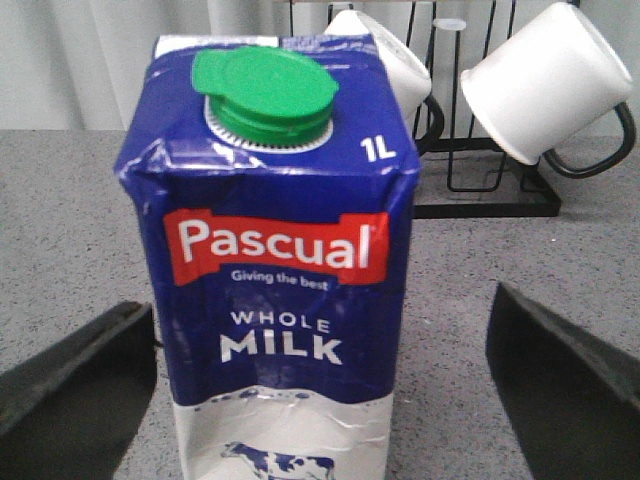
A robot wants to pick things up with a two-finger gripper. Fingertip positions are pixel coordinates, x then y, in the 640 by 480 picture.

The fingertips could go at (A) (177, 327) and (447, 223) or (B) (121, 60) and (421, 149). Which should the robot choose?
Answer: B

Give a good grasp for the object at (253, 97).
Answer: [[146, 104], [379, 108]]

